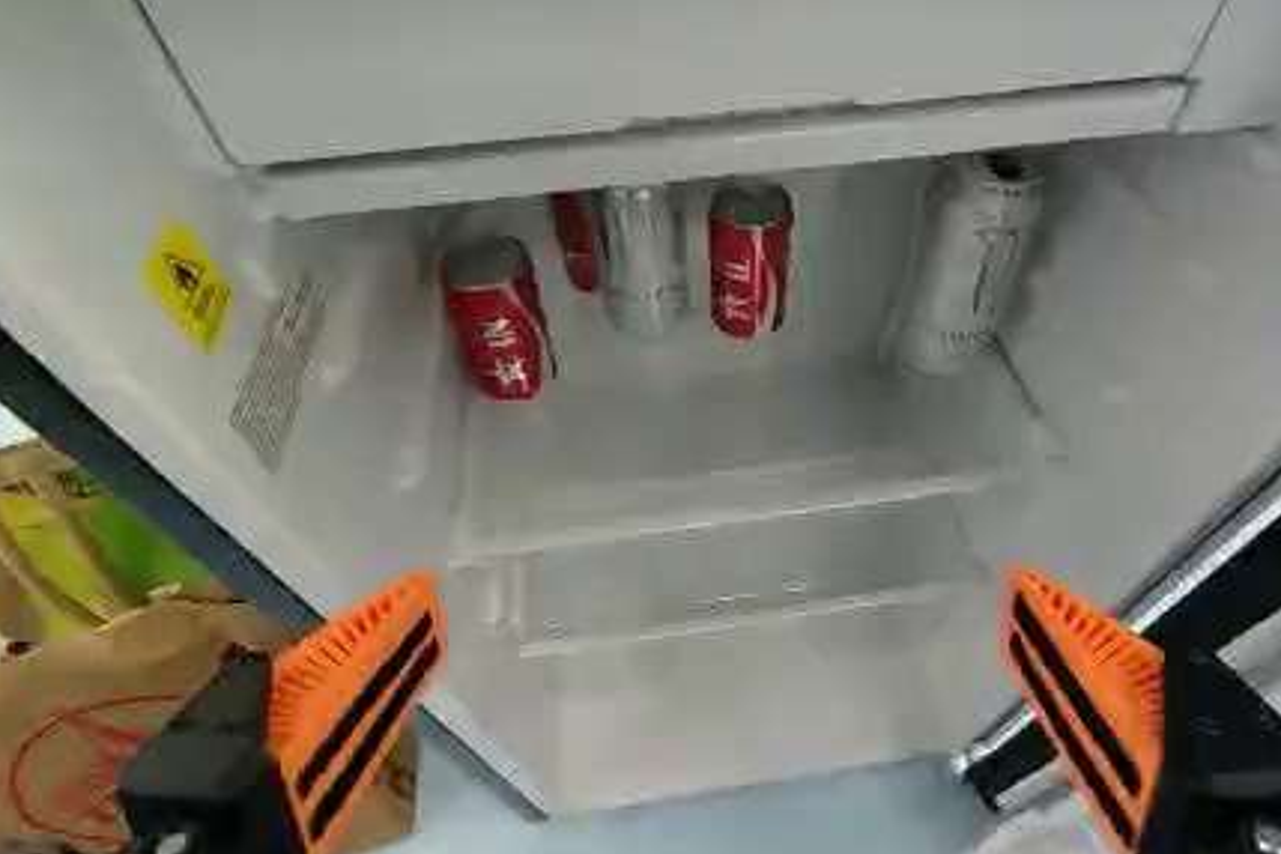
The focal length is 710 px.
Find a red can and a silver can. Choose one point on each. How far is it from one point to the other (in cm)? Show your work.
Red can: at (750, 216), depth ≈ 46.7 cm
Silver can: at (980, 210), depth ≈ 40.5 cm
Gap in the image plane ≈ 12.9 cm
Depth gap = 46.7 − 40.5 = 6.2 cm
Total distance = √(gap in the image plane² + depth gap²) = √(12.9² + 6.2²) = 14.3 cm
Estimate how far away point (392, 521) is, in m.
0.350
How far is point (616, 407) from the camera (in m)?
0.702
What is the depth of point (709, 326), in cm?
66.4
